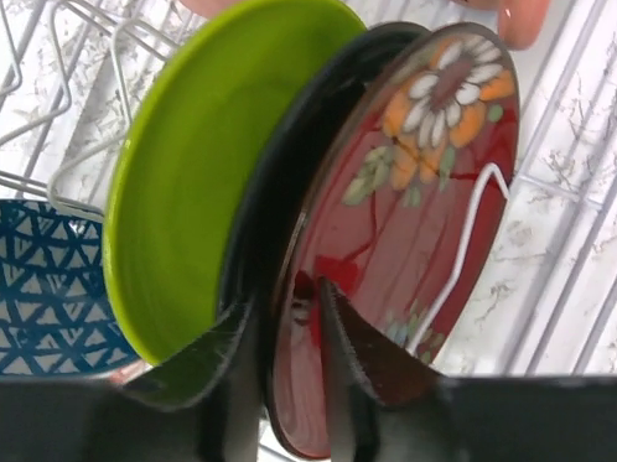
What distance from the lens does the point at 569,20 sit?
0.806 feet

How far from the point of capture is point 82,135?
0.888 feet

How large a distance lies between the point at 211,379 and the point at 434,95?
112 mm

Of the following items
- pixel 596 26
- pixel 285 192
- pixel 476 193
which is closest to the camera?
pixel 285 192

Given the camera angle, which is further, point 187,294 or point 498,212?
point 498,212

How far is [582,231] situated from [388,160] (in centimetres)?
15.4

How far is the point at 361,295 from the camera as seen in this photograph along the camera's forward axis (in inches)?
6.18

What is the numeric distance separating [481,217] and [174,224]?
12.9 centimetres

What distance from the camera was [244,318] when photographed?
0.361 feet

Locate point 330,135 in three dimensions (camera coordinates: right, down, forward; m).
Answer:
(0.006, -0.025, 0.126)

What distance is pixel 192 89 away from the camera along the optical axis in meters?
0.135

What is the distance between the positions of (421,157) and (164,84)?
8.3 cm

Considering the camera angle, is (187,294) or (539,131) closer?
(187,294)

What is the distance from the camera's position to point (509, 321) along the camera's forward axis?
0.248 metres

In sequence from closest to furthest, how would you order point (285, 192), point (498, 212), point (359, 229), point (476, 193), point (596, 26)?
point (285, 192), point (359, 229), point (476, 193), point (498, 212), point (596, 26)

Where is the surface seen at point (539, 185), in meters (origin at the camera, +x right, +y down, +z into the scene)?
(0.117, -0.023, 0.247)

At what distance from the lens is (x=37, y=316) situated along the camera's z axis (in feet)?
0.738

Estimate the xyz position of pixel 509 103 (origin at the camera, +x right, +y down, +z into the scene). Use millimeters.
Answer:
(79, -50, 189)

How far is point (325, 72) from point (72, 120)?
8.07 inches

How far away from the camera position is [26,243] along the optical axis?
228 millimetres

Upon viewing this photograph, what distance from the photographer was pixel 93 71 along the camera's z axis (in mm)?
270

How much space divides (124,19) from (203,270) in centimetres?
18.5
